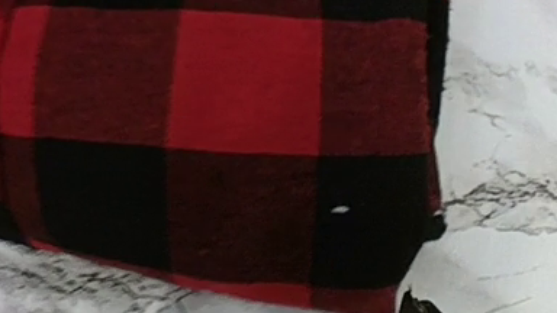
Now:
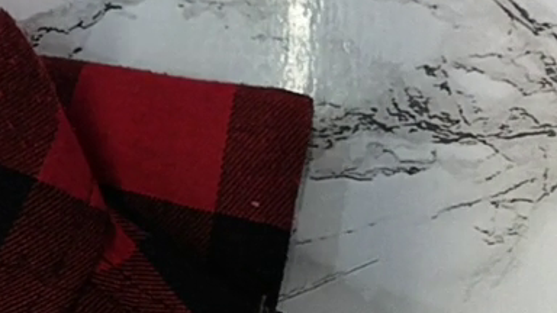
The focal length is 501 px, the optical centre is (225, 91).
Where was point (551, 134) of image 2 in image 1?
out of view
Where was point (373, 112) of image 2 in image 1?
[547, 183]
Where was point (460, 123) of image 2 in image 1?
out of view
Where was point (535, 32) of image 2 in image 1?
out of view
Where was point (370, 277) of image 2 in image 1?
[524, 310]
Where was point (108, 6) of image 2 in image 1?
hidden
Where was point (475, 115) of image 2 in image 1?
out of view
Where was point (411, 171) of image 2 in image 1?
out of view
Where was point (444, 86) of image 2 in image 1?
out of view
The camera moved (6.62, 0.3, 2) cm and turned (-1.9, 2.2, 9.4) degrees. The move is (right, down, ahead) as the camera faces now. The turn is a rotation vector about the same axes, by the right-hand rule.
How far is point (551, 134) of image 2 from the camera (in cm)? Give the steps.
Match in image 1: out of view, so can't triangulate
Depth by eye ≈ 11.6 cm
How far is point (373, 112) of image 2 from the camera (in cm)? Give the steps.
Match in image 1: (547, 183)
Lens distortion: too large to triangulate
Depth by eye ≈ 12.6 cm
